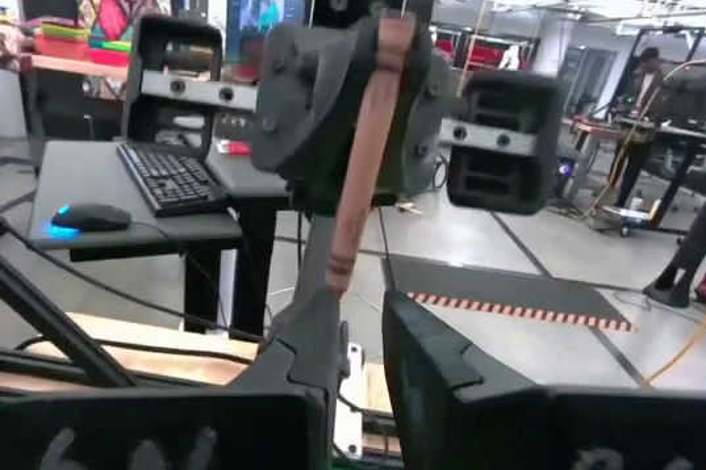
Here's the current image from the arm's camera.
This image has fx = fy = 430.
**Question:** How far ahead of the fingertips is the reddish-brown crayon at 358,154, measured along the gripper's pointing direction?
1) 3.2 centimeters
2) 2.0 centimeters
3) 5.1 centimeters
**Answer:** 1) 3.2 centimeters

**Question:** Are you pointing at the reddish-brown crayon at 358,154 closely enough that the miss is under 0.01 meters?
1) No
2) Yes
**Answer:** 1) No

